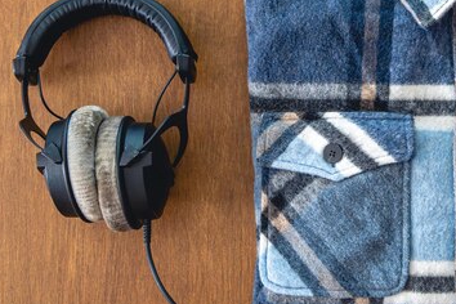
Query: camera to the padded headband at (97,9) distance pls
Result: 791 mm
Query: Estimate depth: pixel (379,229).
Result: 753 mm
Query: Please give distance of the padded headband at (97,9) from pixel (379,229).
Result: 312 mm
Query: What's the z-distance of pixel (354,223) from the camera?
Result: 754 mm
